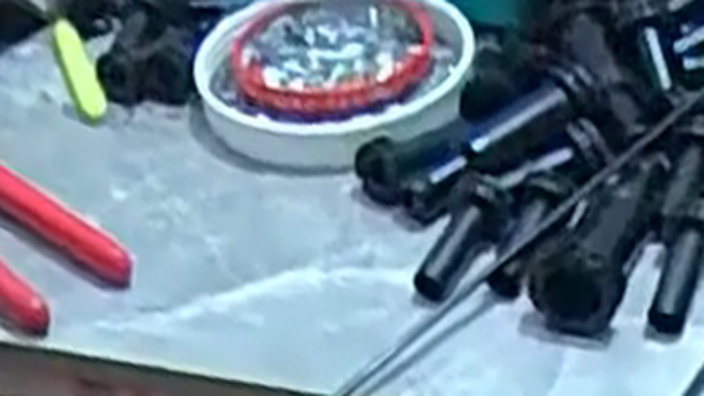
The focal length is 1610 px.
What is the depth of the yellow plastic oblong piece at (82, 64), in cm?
55.6
